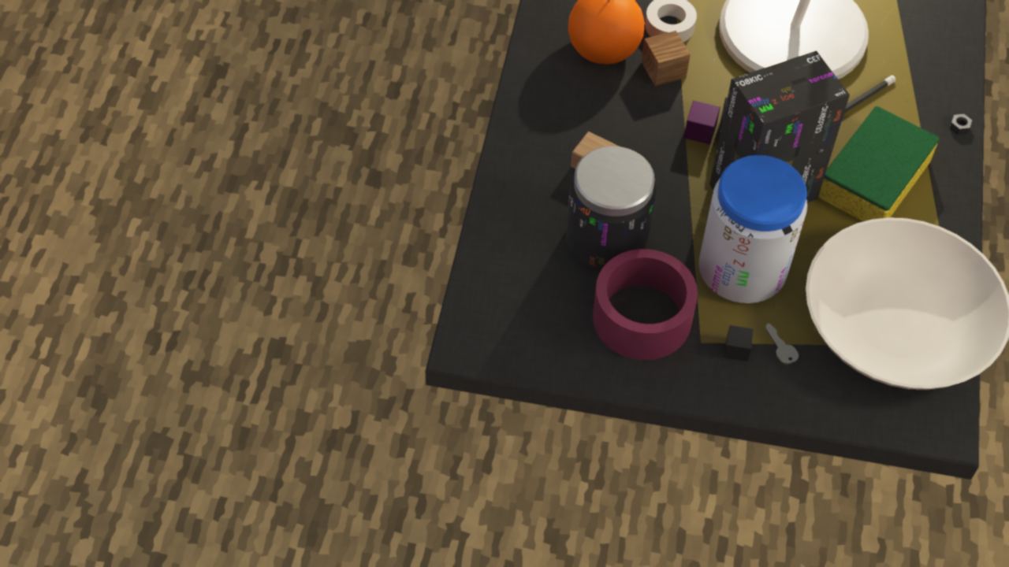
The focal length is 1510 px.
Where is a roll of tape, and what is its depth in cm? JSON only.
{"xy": [652, 276], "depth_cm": 147.8}
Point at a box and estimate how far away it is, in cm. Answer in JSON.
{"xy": [783, 118], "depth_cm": 140.7}
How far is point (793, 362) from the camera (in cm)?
144.6
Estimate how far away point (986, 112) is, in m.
2.68
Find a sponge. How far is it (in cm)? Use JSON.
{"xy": [877, 166], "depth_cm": 153.4}
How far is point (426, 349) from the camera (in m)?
2.38
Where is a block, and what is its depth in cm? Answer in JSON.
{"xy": [739, 342], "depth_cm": 143.2}
